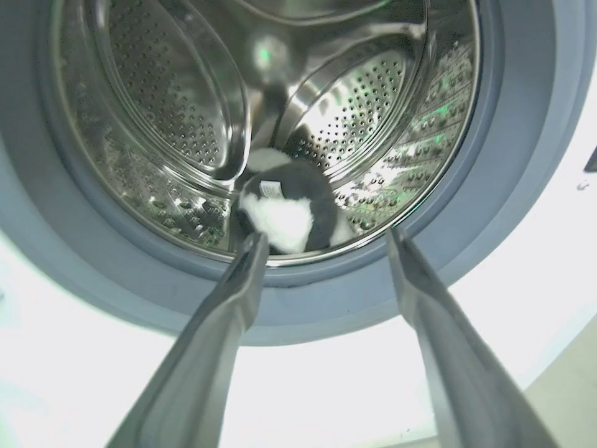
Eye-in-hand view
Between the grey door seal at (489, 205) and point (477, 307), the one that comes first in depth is the grey door seal at (489, 205).
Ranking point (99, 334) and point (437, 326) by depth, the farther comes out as point (99, 334).
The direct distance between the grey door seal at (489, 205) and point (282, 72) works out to forty centimetres.
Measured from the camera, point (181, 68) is forty-six centimetres away.
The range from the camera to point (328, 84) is fifty-one centimetres.
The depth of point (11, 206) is sixteen centimetres.
